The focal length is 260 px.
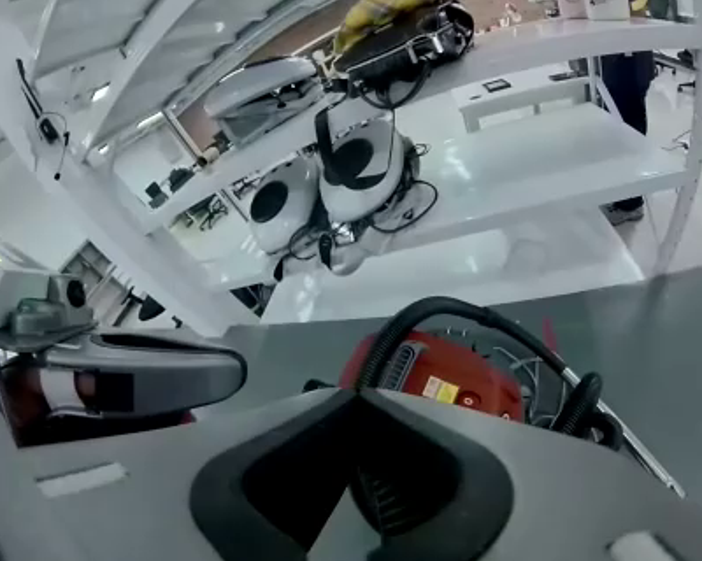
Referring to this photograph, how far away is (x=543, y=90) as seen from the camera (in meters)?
0.790

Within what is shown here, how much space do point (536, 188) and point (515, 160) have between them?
18.1 centimetres

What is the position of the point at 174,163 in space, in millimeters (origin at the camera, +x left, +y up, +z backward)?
(3963, 2506, -4963)

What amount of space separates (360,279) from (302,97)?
2.993 feet

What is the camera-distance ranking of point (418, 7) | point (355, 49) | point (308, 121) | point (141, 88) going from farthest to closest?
point (141, 88), point (308, 121), point (355, 49), point (418, 7)

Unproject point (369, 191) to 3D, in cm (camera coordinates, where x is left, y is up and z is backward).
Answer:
(-4.9, 24.0, -69.1)

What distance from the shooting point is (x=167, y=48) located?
505 millimetres

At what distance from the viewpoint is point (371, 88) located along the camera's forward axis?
437 mm

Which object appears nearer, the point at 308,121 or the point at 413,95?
the point at 413,95

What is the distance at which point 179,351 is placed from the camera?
12.7 cm

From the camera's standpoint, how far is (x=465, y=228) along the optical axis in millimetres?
669

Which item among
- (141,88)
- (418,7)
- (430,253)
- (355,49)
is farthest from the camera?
(430,253)

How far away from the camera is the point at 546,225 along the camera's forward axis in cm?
104.5

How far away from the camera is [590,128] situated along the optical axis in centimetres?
61.7

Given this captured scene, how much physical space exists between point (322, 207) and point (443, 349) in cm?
69.1

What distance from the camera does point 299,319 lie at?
141.8 cm

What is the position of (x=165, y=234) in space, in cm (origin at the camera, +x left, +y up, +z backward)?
(90.2, 20.8, -113.5)

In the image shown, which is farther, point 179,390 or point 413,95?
point 413,95

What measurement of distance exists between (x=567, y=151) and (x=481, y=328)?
63.1 cm

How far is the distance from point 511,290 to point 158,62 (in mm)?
1463

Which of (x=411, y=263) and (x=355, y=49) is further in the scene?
(x=411, y=263)

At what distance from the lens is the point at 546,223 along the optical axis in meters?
1.047

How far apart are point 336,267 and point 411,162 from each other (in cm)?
42.0
